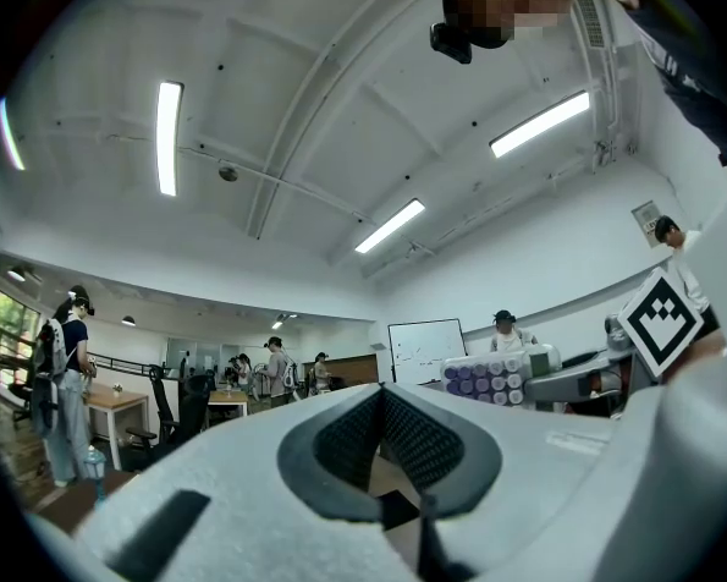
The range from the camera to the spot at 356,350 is 4.67m.
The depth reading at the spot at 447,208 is 2.56m.
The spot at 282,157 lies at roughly 1.85m from the camera.
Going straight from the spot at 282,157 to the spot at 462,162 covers 2.15m.
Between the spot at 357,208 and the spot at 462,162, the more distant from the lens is the spot at 357,208.
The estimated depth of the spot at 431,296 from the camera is 3.19m.
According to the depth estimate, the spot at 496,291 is 2.32m from the camera.
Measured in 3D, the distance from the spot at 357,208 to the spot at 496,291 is 2.44m.
